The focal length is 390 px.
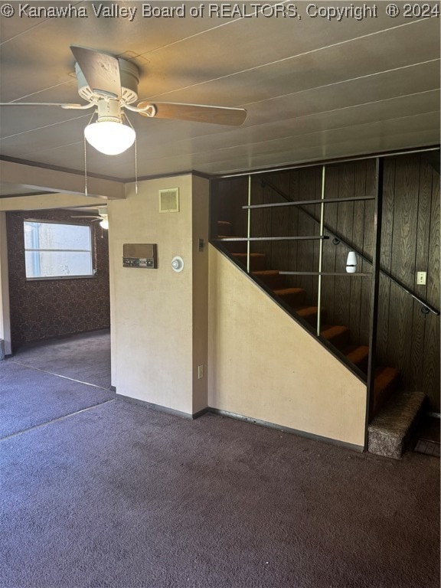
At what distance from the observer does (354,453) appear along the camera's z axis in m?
3.03

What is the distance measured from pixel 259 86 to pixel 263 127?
0.56 m

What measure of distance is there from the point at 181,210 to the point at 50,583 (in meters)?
2.79

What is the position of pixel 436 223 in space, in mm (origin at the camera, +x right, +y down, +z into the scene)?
(1904, -619, 3420)

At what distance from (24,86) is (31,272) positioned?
17.8 ft

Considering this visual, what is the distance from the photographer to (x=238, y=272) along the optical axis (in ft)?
11.8

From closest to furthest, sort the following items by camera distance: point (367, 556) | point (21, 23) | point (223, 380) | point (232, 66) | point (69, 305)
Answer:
1. point (21, 23)
2. point (232, 66)
3. point (367, 556)
4. point (223, 380)
5. point (69, 305)

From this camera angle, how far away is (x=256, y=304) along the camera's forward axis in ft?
11.5

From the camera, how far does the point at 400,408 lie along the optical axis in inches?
129

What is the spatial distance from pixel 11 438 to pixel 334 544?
2.64m

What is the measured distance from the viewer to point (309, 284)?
13.7 feet

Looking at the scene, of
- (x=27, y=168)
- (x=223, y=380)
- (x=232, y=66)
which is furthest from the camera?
(x=223, y=380)

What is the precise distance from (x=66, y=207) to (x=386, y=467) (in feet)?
13.8

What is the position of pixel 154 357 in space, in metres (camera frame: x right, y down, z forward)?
(-0.66, 0.63, 3.86)

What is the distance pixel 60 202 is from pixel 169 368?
2427mm

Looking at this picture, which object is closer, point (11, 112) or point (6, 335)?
point (11, 112)

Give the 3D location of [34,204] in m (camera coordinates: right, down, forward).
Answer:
(-2.35, -1.13, 4.90)

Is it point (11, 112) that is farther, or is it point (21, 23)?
point (11, 112)

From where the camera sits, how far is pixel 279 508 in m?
2.38

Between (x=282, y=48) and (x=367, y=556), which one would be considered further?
(x=367, y=556)

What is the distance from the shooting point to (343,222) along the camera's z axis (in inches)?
152

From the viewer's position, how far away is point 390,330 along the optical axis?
3.76 m

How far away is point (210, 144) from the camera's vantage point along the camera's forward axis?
2.64 metres
